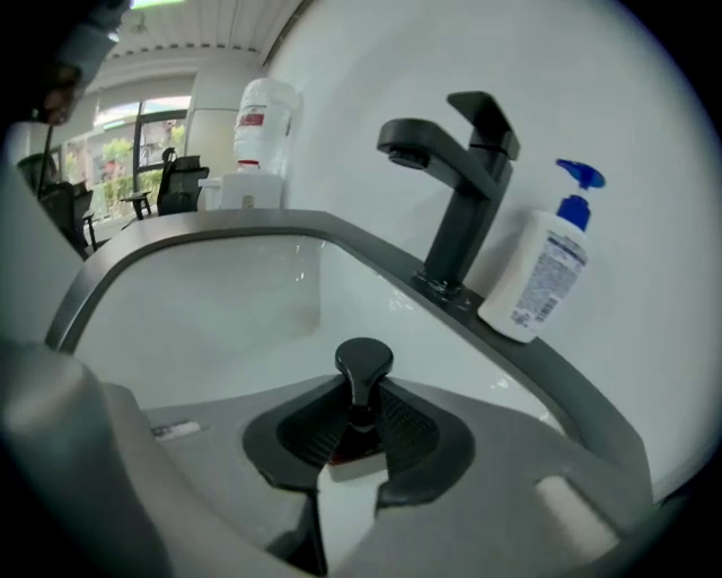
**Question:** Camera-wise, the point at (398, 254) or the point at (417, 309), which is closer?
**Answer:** point at (417, 309)

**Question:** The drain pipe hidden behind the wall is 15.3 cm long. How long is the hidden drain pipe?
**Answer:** The hidden drain pipe is 15.3 cm long.

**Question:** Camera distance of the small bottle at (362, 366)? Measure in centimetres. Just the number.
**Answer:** 10.2

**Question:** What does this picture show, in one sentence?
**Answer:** It shows a wide-angle view of a sink with a black faucet and a pump bottle, with a room with chairs and windows behind it.

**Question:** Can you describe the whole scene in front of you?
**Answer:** I'm looking at a white sink with a dark grey rim, with a black faucet and a white pump bottle with a blue top along its edge. My black gripper is at the bottom of the view. In the background there are dark chairs, a clear water jug and windows with greenery outside.

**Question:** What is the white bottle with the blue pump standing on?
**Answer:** The sink's dark grey rim

